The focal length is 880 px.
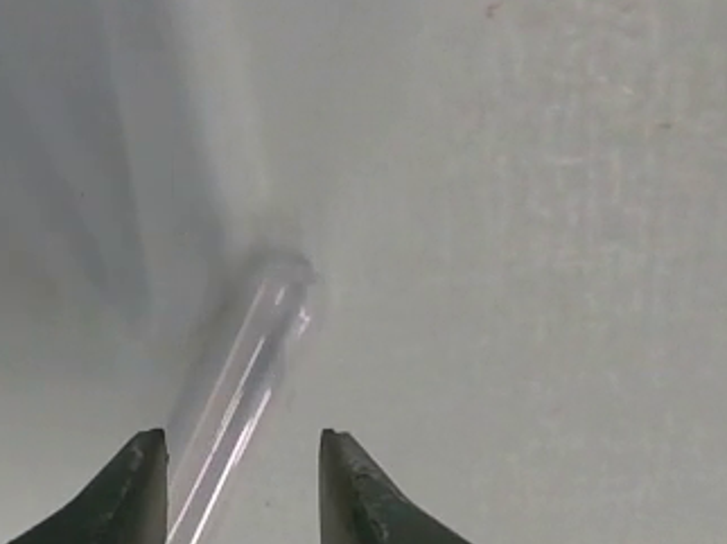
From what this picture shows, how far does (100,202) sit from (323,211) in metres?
0.04

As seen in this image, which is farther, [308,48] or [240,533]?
[240,533]

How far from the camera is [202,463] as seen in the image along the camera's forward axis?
171 mm

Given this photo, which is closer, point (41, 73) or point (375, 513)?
point (375, 513)

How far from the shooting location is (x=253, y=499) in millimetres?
177

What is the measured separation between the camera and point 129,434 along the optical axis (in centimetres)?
16.5

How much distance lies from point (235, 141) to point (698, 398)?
10.4cm

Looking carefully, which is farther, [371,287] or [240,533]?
[240,533]

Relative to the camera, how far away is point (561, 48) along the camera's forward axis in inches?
5.60

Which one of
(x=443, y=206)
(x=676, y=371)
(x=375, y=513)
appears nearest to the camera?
(x=375, y=513)

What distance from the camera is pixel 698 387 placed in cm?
17.8

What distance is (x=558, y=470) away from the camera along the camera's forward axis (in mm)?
184

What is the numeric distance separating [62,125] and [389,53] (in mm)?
52

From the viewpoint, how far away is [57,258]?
5.76 inches

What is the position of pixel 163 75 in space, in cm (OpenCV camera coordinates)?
(-3.1, -3.0, 13.5)

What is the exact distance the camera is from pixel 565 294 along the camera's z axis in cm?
16.3

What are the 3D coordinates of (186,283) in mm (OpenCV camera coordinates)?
(-31, 2, 152)

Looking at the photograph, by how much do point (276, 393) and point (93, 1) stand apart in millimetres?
76

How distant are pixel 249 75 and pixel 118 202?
0.098 ft

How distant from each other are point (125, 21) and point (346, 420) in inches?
3.29

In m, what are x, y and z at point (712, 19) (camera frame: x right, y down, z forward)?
(0.052, -0.038, 0.143)

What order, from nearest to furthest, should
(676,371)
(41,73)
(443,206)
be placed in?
1. (41,73)
2. (443,206)
3. (676,371)

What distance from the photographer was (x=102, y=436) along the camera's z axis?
165 millimetres
